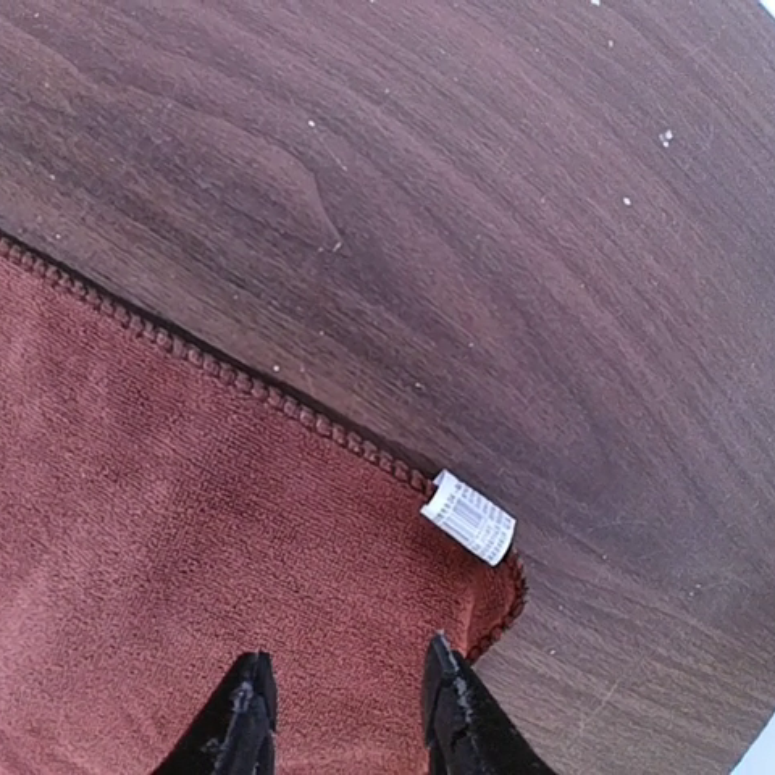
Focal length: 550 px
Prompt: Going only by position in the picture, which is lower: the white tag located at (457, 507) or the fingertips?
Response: The fingertips.

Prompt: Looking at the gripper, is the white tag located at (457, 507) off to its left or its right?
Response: Right.

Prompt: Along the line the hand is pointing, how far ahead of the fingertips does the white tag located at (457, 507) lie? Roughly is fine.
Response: Roughly 2 inches.

